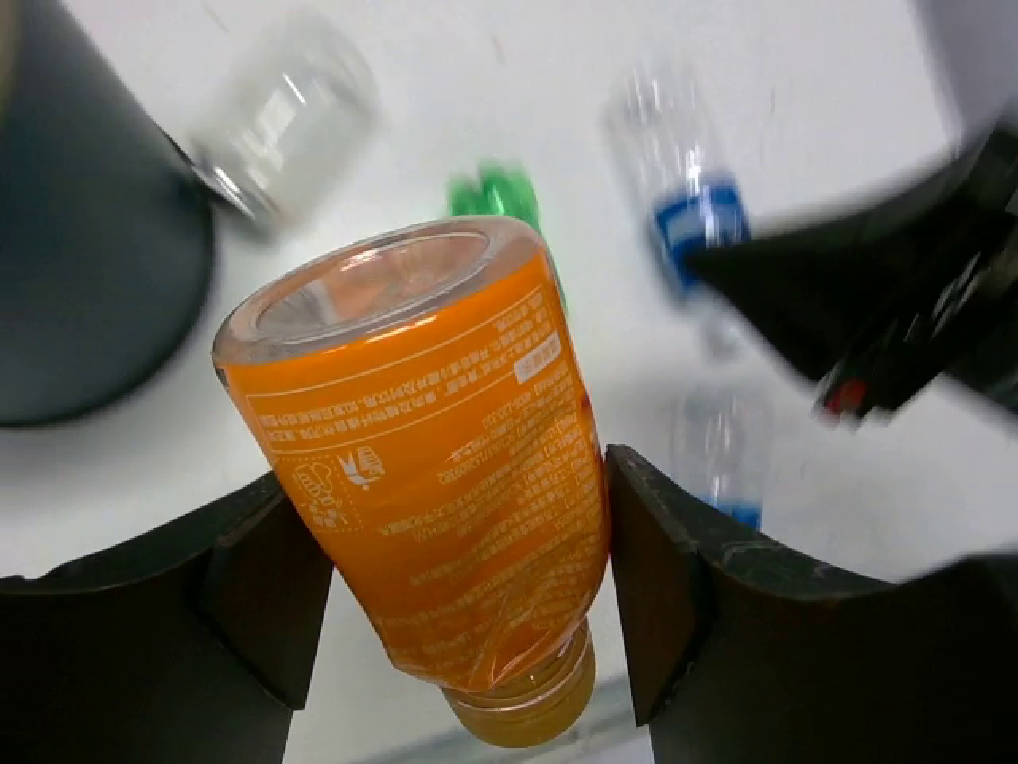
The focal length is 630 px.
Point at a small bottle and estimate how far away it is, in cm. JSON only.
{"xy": [722, 428], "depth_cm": 47.7}
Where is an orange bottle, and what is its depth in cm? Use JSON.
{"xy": [401, 374], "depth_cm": 8.8}
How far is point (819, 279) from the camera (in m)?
0.23
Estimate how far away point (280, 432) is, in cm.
9.5
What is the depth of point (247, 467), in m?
0.42
